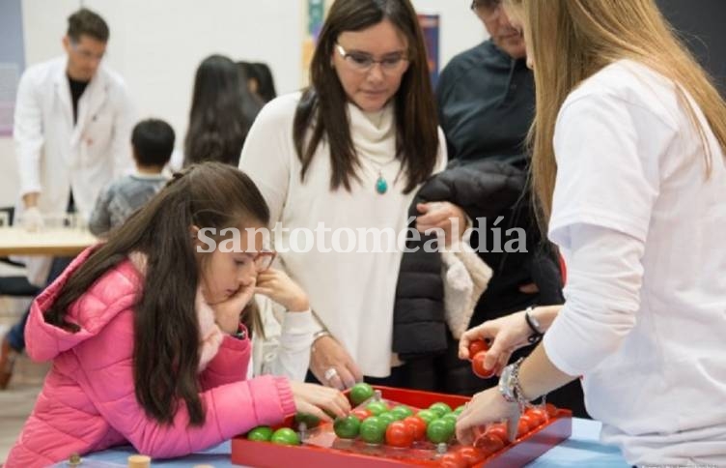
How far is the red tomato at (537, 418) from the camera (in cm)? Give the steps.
Endpoints: (523, 415), (548, 415)
Physical size ~ 3.8 cm
Apparent size = 548 - 523 = 25 px
Focal length ~ 1500 px
Depth = focal length * physical size / apparent size = 1500 * 3.8 / 25 = 228.0 cm
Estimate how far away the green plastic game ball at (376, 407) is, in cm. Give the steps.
Endpoints: (365, 407), (388, 407)
Physical size ~ 3.6 cm
Apparent size = 388 - 365 = 23 px
Depth = focal length * physical size / apparent size = 1500 * 3.6 / 23 = 234.8 cm
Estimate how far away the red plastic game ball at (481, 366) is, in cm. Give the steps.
Endpoints: (477, 352), (485, 379)
Physical size ~ 4.2 cm
Apparent size = sqrt((485 - 477)**2 + (379 - 352)**2) = 28 px
Depth = focal length * physical size / apparent size = 1500 * 4.2 / 28 = 225.0 cm
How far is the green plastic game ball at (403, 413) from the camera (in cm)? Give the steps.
Endpoints: (391, 412), (413, 412)
Physical size ~ 3.5 cm
Apparent size = 413 - 391 = 22 px
Depth = focal length * physical size / apparent size = 1500 * 3.5 / 22 = 238.6 cm
